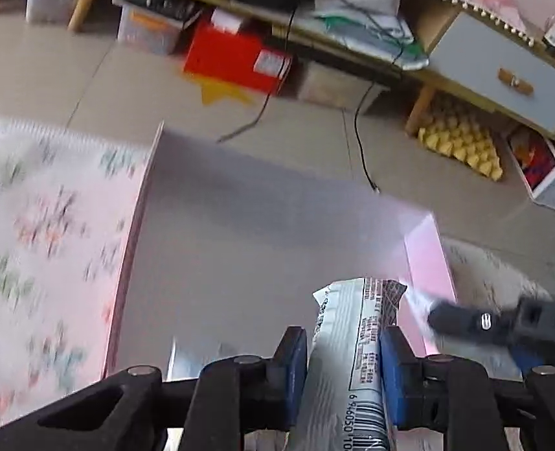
i need the depth for point (268, 300)
(Unit: inches) Answer in a sentence.

It's about 13.7 inches away.

please estimate depth for point (328, 252)
(Unit: inches) Tell me briefly.

15.8 inches.

Tell me how far into the scene point (83, 361) sits, measured from the camera. (Unit: inches) Answer in a sentence.

I'd say 10.4 inches.

Identify the one closer to the camera: point (176, 227) or point (105, 315). Tell me briefly.

Closer: point (105, 315)

What depth would a depth sensor at the camera report for point (41, 429)? (Unit: inches) Tell me briefly.

Depth: 2.7 inches.

the depth at point (163, 194)? (Unit: inches) Answer in a sentence.

It's 14.4 inches away.

